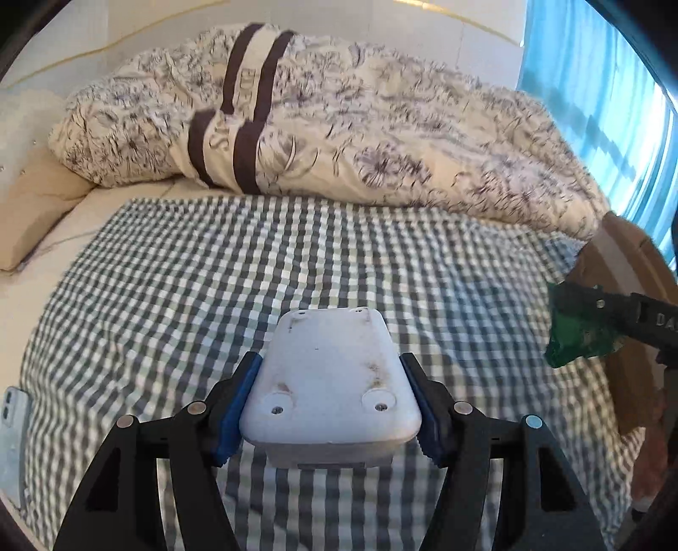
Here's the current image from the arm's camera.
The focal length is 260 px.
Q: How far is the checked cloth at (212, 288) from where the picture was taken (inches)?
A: 10.0 in
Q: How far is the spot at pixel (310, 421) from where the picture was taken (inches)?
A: 3.0 in
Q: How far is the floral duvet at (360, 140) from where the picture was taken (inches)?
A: 14.1 in
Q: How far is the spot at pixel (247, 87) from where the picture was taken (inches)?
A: 17.5 in
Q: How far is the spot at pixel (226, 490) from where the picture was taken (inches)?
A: 5.3 in
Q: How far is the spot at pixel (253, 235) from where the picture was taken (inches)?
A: 12.2 in
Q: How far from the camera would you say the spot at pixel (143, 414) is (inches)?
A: 6.2 in
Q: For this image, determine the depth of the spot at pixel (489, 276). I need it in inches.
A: 11.4 in
